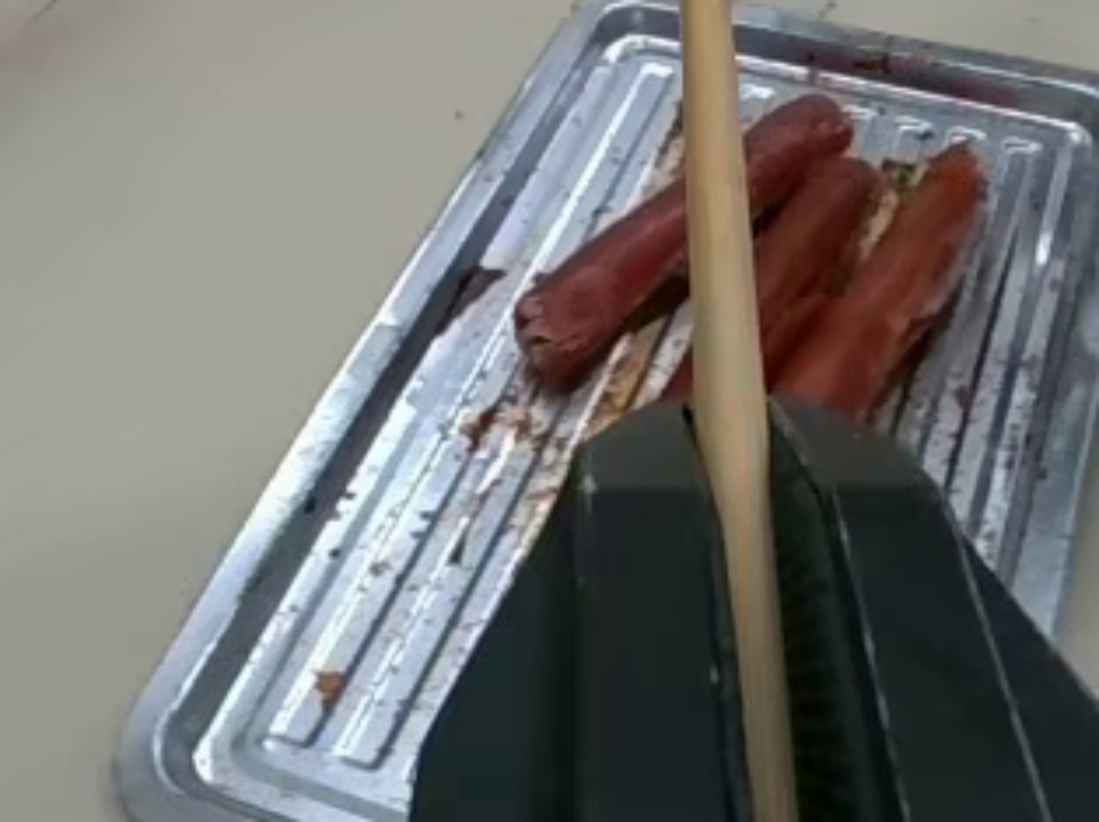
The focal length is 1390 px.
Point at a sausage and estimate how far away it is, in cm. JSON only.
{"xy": [901, 285], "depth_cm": 26.2}
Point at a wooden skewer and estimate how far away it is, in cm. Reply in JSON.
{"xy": [722, 299], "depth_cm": 9.6}
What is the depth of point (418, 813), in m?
0.063
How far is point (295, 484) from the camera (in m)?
0.251
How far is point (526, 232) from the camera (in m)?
0.294
